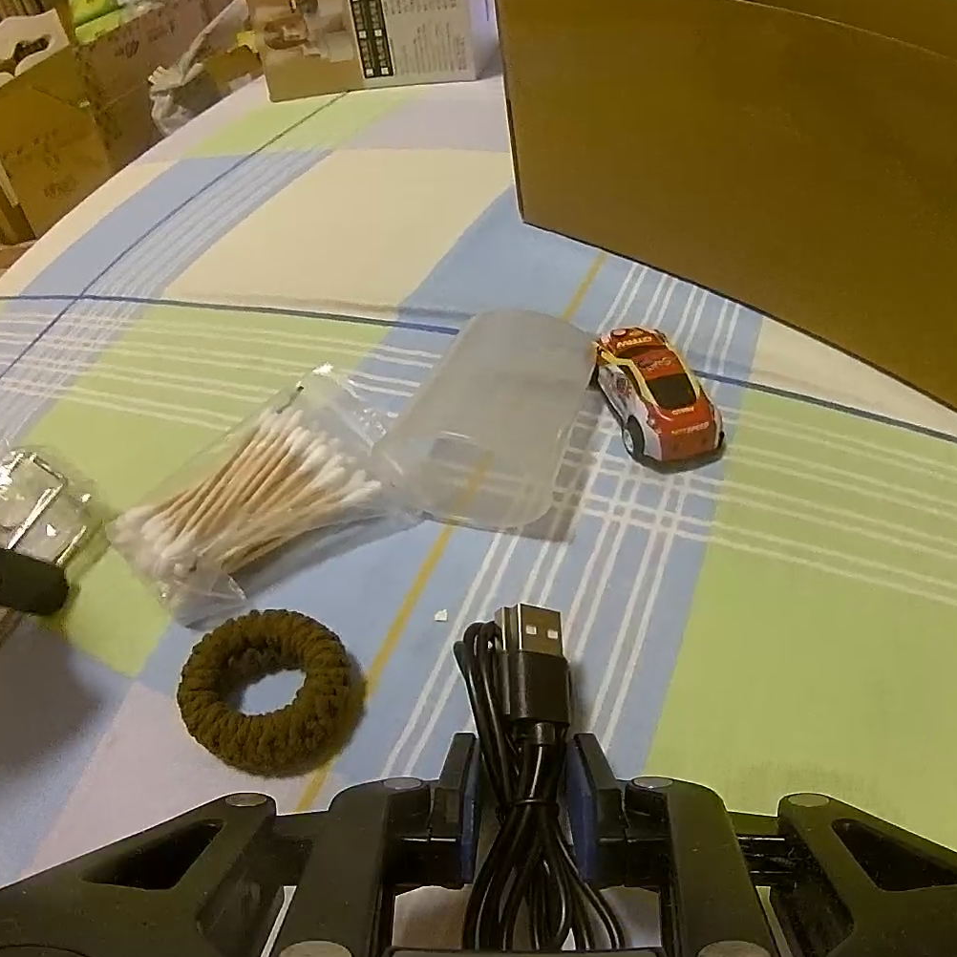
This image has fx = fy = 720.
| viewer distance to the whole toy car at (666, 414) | 22 centimeters |
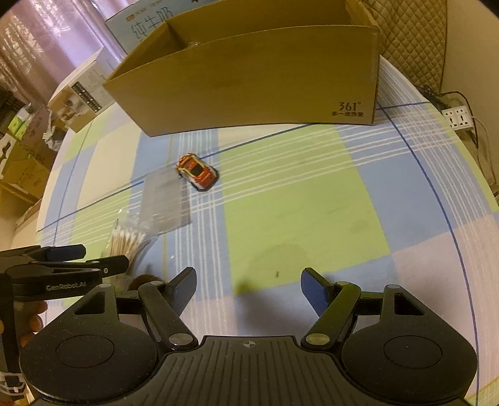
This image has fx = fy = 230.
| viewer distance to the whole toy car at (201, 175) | 26 centimeters |
